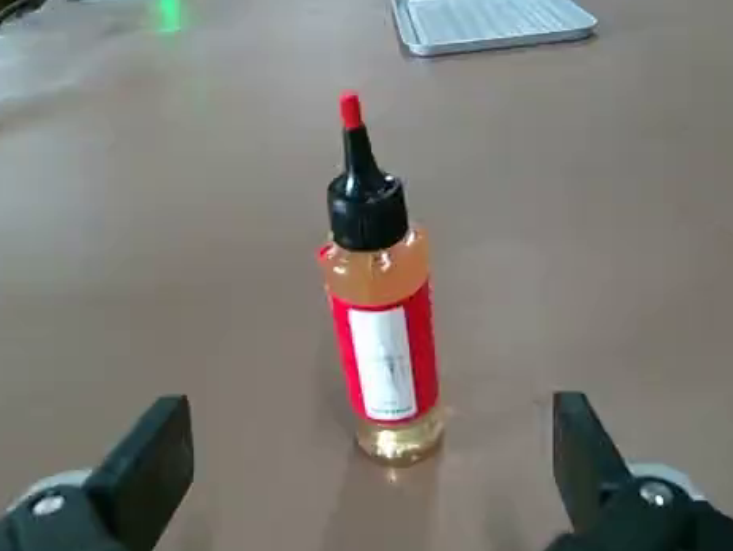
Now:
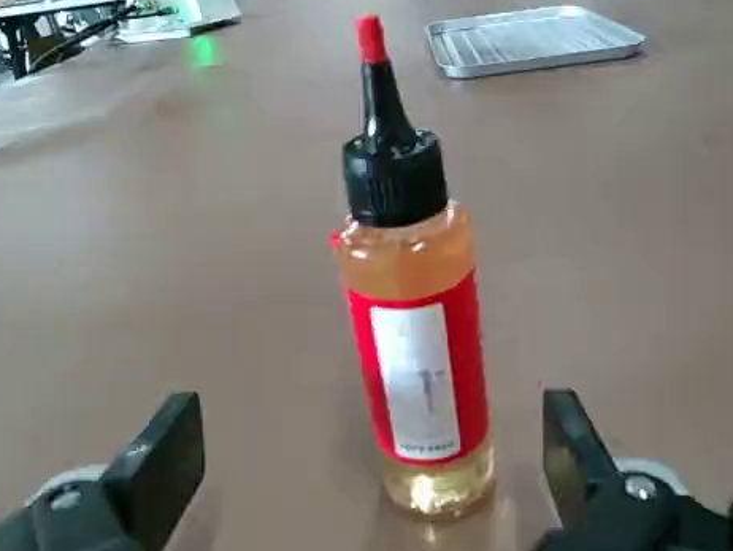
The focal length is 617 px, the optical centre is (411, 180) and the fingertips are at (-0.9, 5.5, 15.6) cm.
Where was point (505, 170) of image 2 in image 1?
[461, 155]
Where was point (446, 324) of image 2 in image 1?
[406, 322]
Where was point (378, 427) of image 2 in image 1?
[352, 396]
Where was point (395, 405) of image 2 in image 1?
[366, 381]
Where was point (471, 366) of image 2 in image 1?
[425, 351]
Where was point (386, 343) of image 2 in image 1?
[360, 336]
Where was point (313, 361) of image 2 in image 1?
[292, 335]
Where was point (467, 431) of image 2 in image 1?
[421, 398]
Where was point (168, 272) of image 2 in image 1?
[153, 253]
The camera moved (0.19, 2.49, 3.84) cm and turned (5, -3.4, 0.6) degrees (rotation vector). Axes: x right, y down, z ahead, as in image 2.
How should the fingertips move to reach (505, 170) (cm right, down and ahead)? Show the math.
Match in image 1: (461, 155)
Lens distortion: small
Corrected for the turn = (461, 155) rotated by (-5, 3.4, -0.6) degrees = (498, 208)
Shift in y = 208 - 170 = 38 px
Pixels from centre = 208 - 180 = 28 px
Depth = (focal length * move down - pixels from centre * move ahead) / shift = (617 * 2.49 - 28 * 3.84) / 38 = (1536.33 - 107.52) / 38 = 1428.81 / 38 = 37.6 cm
Right of the camera = (x - centre x) * depth / focal length = (505 - 411) * 37.6 / 617 = 5.7 cm
Down from the camera = (y - centre y) * depth / focal length = (170 - 180) * 37.6 / 617 = -0.6 cm
From the fingertips = (right, down, depth) - fingertips = (5.7, -0.6, 37.6) - (-0.9, 5.5, 15.6) = (6.6, -6.1, 22.0) cm
Would closing now pinch that exact spot? no
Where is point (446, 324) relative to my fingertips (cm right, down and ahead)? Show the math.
Match in image 1: (406, 322)
Lens distortion: small
Corrected for the turn = (406, 322) rotated by (-5, 3.4, -0.6) degrees = (445, 380)
Shift in y = 380 - 324 = 56 px
Pixels from centre = 380 - 180 = 200 px
Depth = (focal length * move down - pixels from centre * move ahead) / shift = (617 * 2.49 - 200 * 3.84) / 56 = (1536.33 - 768) / 56 = 768.33 / 56 = 13.7 cm
Right of the camera = (x - centre x) * depth / focal length = (446 - 411) * 13.7 / 617 = 0.8 cm
Down from the camera = (y - centre y) * depth / focal length = (324 - 180) * 13.7 / 617 = 3.2 cm
From the fingertips = (right, down, depth) - fingertips = (0.8, 3.2, 13.7) - (-0.9, 5.5, 15.6) = (1.7, -2.3, -1.9) cm
Would closing now pinch that exact spot? no
